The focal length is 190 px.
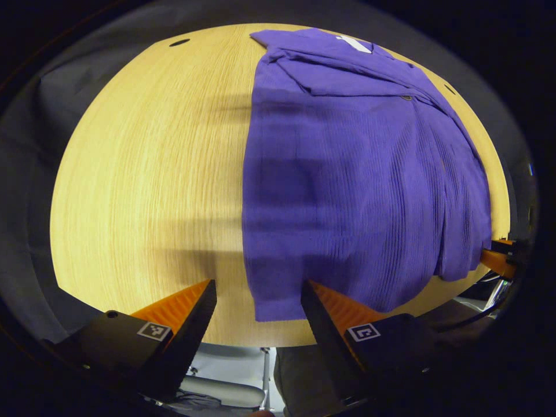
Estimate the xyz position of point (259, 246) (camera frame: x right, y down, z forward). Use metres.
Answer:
(-0.015, 0.035, 0.145)

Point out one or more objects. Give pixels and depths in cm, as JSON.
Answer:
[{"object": "wooden table", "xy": [147, 174], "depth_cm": 15.4}, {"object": "purple button-up garment", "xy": [355, 174], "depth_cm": 15.7}]

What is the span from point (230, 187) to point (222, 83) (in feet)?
0.55

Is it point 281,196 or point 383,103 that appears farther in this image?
point 383,103

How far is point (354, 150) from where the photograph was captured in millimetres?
161

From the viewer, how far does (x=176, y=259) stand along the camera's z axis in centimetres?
14.3

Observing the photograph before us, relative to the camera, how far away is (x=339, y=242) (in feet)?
0.48

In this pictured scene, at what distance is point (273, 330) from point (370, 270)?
4.31 inches

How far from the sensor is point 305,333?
0.14m

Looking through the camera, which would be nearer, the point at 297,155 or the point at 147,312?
the point at 147,312

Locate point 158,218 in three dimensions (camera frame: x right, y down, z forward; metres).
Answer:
(-0.111, 0.010, 0.148)

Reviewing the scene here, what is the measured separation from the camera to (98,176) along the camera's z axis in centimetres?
15.1

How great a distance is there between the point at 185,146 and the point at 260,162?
0.08 metres

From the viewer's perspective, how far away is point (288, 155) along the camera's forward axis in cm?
15.9

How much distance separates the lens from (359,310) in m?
0.10

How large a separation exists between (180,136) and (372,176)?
7.76 inches

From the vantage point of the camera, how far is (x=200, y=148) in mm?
162

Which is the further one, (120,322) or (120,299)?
(120,299)
